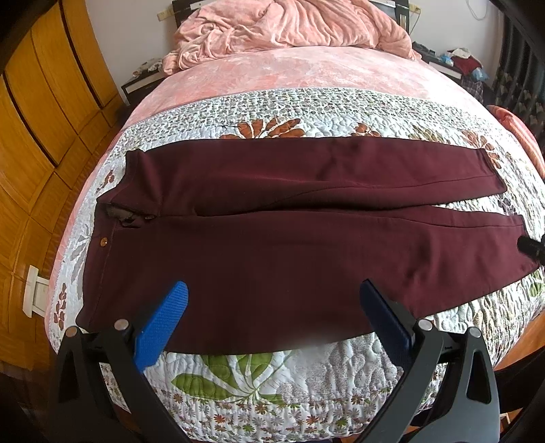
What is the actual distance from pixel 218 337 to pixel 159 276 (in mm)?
110

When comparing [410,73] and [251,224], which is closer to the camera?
[251,224]

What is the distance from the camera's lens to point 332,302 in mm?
209

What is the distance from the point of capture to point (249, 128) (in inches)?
15.34

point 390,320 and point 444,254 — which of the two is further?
point 444,254

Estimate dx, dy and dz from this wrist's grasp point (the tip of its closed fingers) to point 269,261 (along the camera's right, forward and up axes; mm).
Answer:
(-4, 106, -7)

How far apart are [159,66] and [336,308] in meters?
1.775

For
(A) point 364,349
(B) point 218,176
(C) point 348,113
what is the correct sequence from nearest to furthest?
(A) point 364,349 < (B) point 218,176 < (C) point 348,113

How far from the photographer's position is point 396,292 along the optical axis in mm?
203

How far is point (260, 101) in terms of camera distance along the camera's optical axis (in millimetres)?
453

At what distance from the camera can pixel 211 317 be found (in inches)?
8.25

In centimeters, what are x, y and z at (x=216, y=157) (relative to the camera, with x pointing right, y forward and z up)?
(-9.5, 32.5, 11.1)

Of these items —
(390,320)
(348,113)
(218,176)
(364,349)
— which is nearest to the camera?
(390,320)

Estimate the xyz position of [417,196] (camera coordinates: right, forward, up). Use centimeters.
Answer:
(21.6, 26.1, 4.2)

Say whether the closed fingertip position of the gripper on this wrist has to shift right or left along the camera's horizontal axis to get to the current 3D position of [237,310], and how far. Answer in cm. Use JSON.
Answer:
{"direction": "left", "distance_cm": 3.9}

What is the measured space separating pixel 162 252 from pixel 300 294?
0.606 feet

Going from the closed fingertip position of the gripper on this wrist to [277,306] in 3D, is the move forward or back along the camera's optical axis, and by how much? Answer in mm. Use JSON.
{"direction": "forward", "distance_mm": 81}

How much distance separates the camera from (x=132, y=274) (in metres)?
0.238

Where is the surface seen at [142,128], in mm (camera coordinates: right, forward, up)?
(-386, 479, 281)

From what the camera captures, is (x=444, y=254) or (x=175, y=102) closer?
(x=444, y=254)

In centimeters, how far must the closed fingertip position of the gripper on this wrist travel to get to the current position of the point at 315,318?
10.7

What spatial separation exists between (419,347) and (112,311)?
0.329 metres

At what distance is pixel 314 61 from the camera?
0.647m

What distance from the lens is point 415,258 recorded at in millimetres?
220

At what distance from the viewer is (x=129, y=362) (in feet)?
0.149

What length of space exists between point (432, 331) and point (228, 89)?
69.2 cm

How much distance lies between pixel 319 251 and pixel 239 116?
1.170 feet
